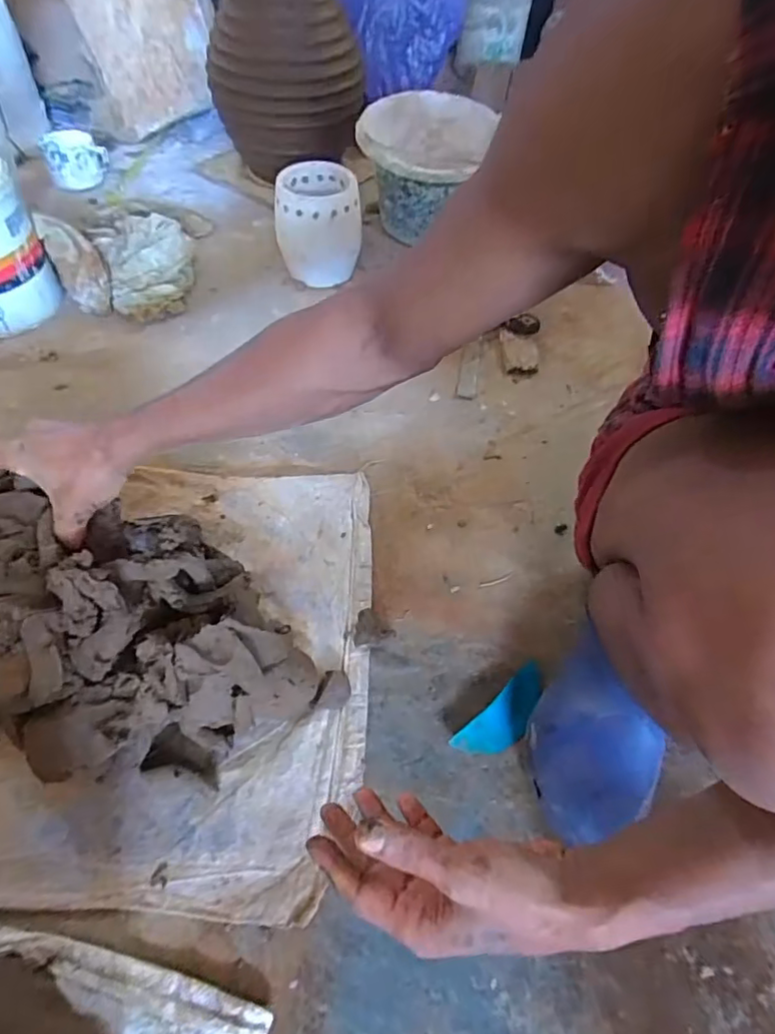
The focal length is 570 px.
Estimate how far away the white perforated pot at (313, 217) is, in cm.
91.7
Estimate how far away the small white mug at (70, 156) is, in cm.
109.7
